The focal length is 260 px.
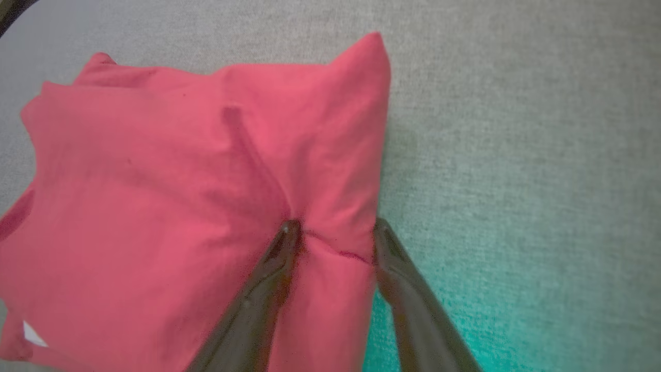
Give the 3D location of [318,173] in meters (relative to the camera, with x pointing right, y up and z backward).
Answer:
(-0.004, 0.012, -0.093)

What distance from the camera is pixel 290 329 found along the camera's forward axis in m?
0.095

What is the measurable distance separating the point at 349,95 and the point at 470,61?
62 mm

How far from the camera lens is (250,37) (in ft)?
0.481

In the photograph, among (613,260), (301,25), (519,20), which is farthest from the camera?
(301,25)

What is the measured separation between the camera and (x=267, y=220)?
0.338 feet

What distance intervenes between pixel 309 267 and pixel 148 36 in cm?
21.1

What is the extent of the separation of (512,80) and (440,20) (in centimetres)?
4.5

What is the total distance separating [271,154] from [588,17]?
146 millimetres

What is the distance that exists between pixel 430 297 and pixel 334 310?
0.035 metres

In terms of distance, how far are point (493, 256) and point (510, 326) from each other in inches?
0.94

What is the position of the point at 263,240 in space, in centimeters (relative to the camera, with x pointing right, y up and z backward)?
(-2.7, -1.4, -10.2)

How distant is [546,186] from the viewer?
89 mm

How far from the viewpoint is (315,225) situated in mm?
96

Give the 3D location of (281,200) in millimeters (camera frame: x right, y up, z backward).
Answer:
(-20, 2, -104)

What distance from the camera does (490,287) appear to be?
0.087m

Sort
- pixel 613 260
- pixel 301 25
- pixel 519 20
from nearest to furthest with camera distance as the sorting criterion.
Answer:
1. pixel 613 260
2. pixel 519 20
3. pixel 301 25

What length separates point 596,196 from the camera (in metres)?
0.084

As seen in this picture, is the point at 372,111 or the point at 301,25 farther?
the point at 301,25

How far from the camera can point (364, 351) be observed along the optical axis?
0.091 m

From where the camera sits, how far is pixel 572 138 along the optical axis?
90 mm

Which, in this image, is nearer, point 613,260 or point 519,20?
point 613,260
